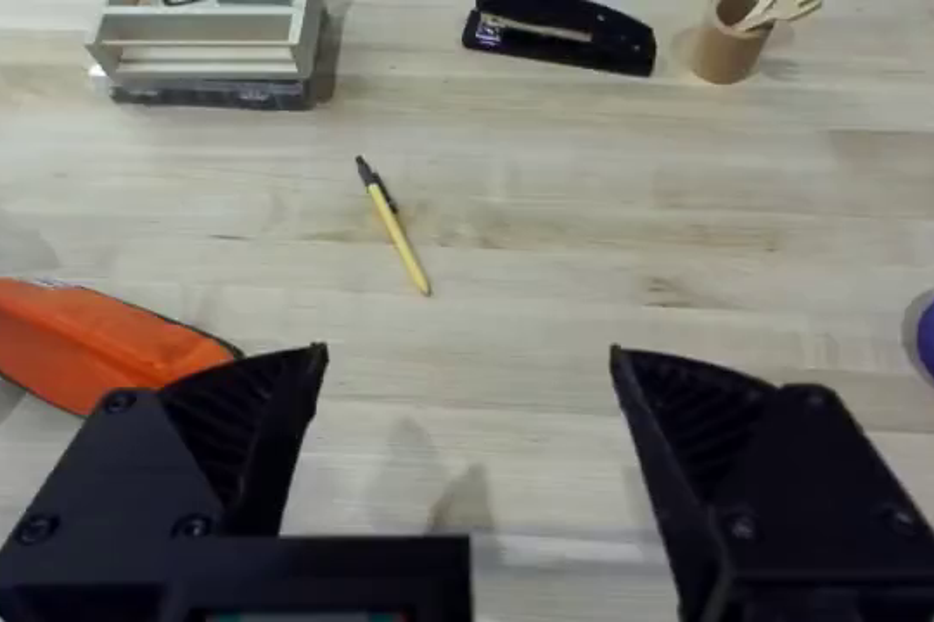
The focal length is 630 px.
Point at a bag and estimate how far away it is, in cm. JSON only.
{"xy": [66, 337], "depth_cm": 43.2}
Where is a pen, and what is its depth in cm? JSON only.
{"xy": [395, 228], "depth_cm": 53.4}
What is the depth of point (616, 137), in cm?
57.5
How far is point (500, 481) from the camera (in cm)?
46.0
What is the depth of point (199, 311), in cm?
51.9
